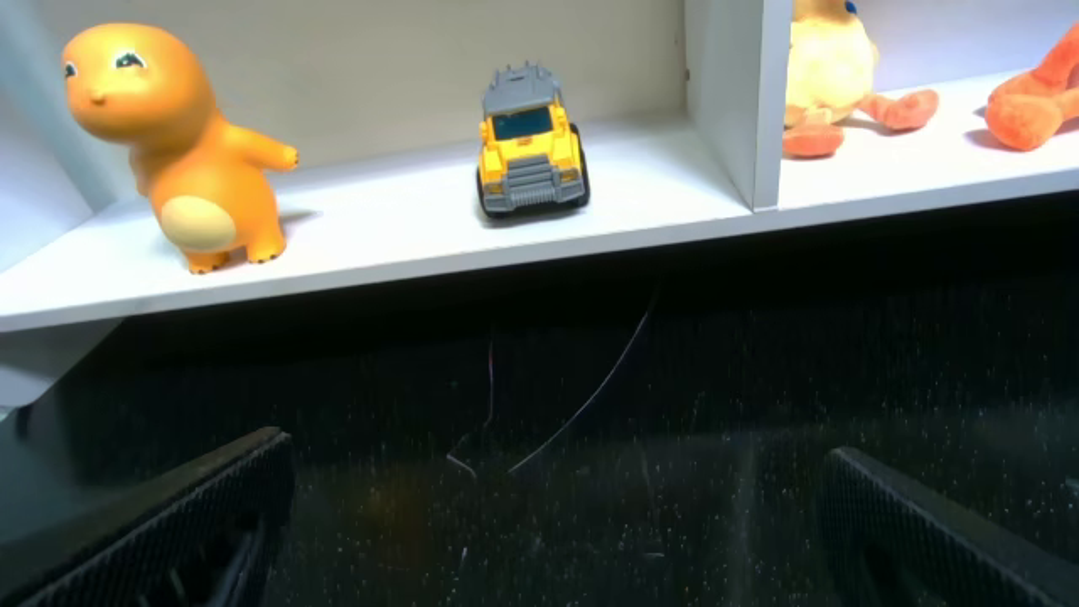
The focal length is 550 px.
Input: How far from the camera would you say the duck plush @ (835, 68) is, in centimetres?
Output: The duck plush @ (835, 68) sits about 32.2 centimetres away.
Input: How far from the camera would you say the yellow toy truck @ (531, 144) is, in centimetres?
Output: The yellow toy truck @ (531, 144) sits about 30.5 centimetres away.
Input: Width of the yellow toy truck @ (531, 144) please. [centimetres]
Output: 5.7 centimetres
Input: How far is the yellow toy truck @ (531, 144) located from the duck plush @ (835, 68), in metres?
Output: Best guess: 0.188 metres.
